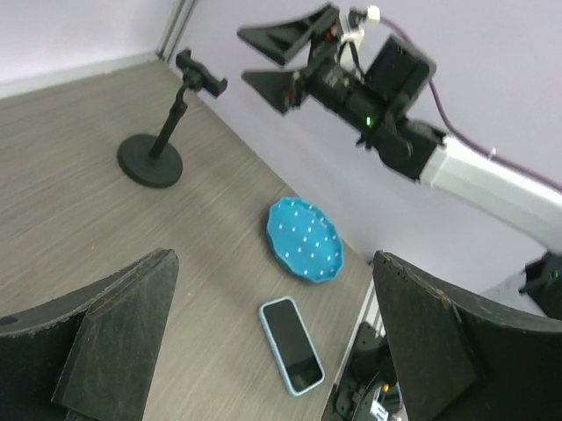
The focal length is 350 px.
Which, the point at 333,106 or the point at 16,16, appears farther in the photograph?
the point at 16,16

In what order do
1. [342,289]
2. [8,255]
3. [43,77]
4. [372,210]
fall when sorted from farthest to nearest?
[372,210] → [342,289] → [43,77] → [8,255]

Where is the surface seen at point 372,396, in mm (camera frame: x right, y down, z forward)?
(164, 333, 616)

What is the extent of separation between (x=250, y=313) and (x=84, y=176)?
1.118 ft

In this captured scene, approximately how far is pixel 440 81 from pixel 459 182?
294mm

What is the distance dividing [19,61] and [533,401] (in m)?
0.73

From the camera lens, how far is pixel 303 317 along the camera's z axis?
2.070 ft

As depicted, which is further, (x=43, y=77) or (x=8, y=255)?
(x=43, y=77)

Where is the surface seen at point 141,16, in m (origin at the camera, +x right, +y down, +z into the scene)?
(-0.280, -0.393, 0.683)

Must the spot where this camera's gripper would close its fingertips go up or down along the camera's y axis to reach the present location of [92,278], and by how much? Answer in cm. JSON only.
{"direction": "down", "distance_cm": 7.1}

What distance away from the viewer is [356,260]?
2.657 ft

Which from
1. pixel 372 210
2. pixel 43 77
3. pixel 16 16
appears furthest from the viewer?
pixel 372 210

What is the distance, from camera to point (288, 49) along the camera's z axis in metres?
0.40

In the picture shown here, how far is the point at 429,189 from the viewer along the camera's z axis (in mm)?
733

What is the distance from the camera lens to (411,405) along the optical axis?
0.351ft

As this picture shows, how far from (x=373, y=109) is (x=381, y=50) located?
0.07m

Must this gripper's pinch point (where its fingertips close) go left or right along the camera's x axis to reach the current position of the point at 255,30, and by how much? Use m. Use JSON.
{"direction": "left", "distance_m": 0.030}

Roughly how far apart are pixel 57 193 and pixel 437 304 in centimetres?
54.6

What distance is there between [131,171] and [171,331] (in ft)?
0.88

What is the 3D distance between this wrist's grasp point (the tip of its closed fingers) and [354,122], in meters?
0.35

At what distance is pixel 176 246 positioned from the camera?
0.56 meters

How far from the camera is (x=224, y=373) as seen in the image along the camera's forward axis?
0.50 m

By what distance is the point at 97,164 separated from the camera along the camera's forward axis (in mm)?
553

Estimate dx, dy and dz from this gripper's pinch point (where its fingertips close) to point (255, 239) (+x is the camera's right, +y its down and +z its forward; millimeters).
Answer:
(-46, 35, 514)

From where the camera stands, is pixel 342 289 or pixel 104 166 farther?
pixel 342 289

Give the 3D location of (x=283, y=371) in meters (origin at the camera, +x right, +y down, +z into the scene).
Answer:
(0.002, 0.252, 0.543)

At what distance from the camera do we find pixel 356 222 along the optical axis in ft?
2.79
